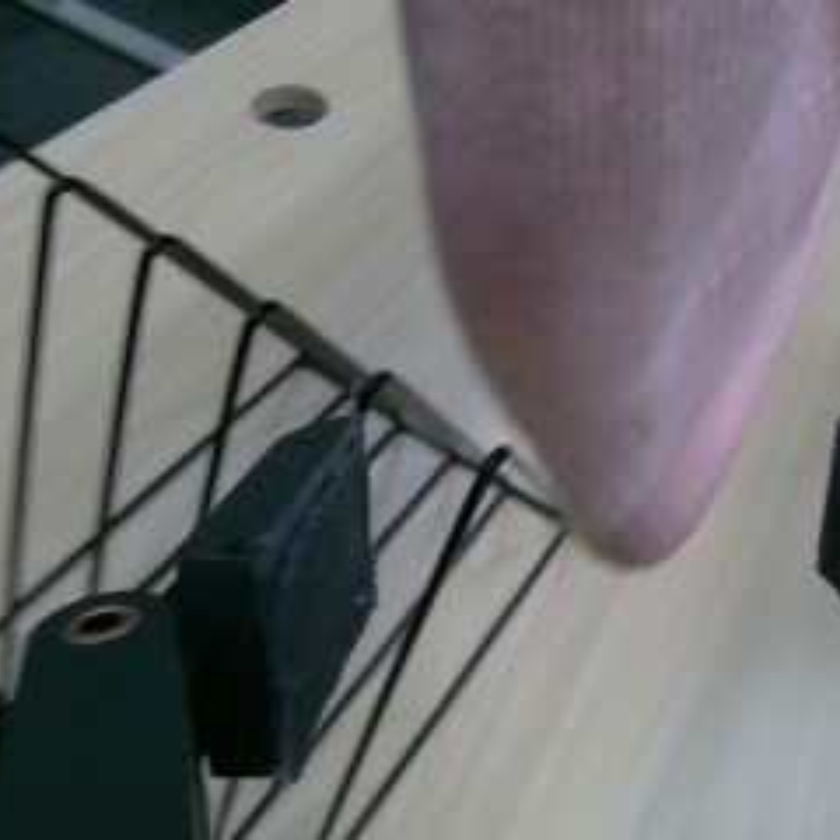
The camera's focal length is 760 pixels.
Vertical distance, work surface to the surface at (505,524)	0.0 cm.
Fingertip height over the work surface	21.7 cm.
